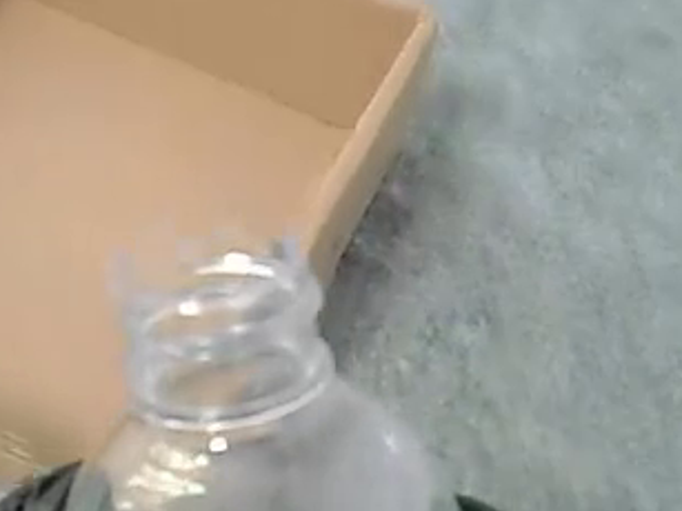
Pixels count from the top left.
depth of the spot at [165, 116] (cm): 31.4
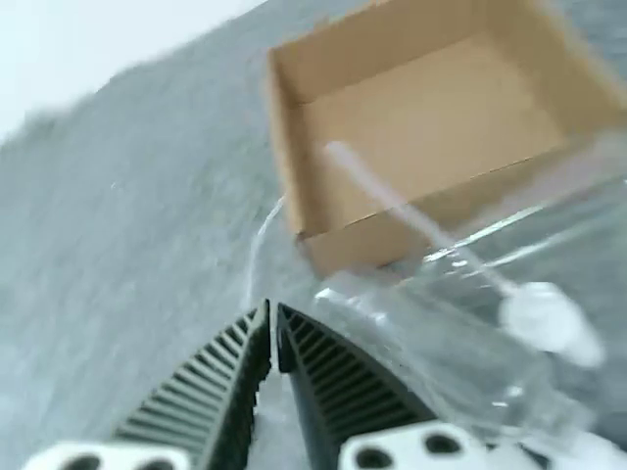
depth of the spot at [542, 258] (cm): 20.5
